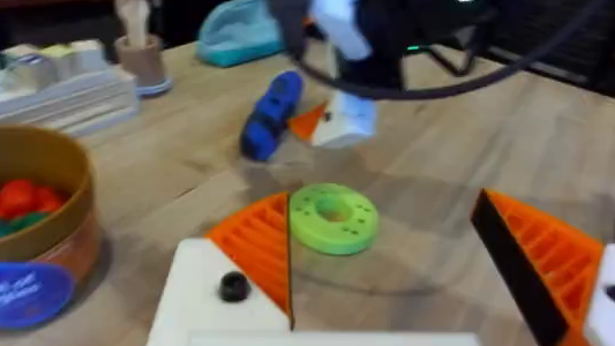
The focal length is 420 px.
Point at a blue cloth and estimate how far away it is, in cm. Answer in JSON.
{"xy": [239, 32], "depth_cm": 70.5}
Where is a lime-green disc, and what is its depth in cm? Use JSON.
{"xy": [334, 213], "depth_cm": 43.2}
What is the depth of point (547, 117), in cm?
68.6
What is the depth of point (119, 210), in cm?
40.8
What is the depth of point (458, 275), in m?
0.389
